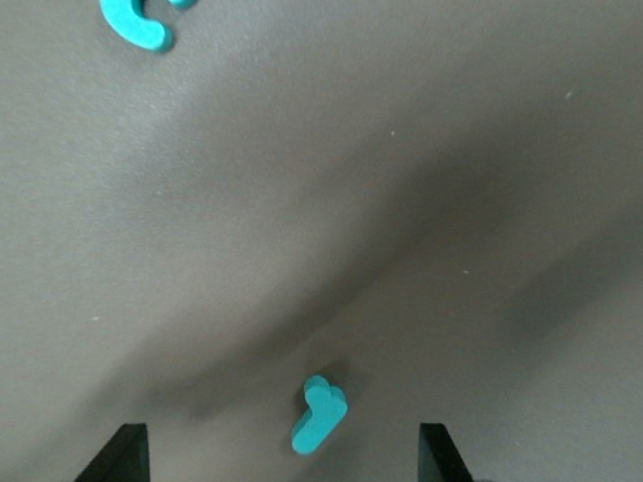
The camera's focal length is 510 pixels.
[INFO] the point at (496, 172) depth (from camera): 16.7cm
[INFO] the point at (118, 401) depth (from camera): 17.5cm
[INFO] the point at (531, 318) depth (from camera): 17.9cm
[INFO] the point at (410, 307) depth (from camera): 17.5cm
